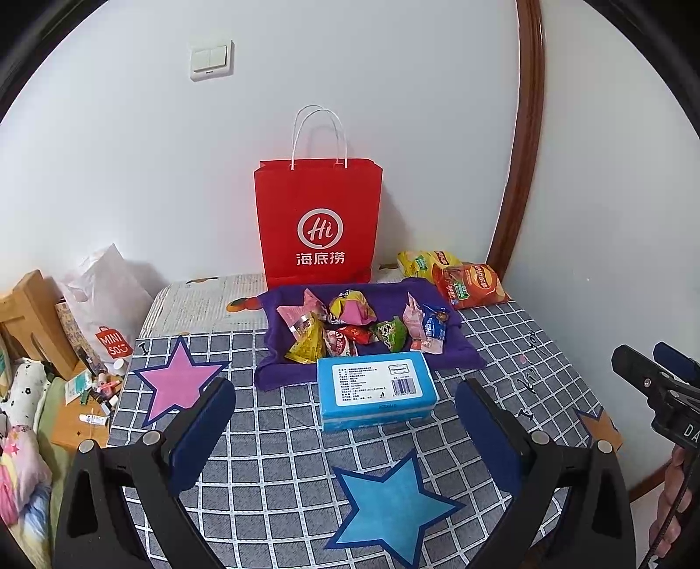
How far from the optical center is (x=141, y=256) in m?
0.525

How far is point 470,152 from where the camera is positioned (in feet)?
1.864

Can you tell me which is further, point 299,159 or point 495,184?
point 495,184

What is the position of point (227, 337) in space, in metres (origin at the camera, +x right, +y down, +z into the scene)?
(-0.216, 0.060, 0.458)

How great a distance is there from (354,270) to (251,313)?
0.756ft

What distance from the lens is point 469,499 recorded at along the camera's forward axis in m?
0.254

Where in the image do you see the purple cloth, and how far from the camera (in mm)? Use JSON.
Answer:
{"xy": [455, 350], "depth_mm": 433}

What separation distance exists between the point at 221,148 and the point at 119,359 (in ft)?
1.845

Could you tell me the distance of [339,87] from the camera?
0.422m

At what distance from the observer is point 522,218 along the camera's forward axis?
662 millimetres

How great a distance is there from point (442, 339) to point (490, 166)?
52.9 cm

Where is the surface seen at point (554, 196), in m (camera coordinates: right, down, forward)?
(0.567, -0.294, 0.521)

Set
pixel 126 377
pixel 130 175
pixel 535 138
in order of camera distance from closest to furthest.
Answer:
pixel 126 377 < pixel 130 175 < pixel 535 138

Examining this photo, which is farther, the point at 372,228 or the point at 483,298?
the point at 483,298

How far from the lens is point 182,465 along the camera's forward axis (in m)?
0.061

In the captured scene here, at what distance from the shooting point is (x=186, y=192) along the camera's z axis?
1.564ft

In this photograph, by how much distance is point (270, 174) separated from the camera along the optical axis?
400mm

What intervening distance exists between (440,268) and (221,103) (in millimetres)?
599
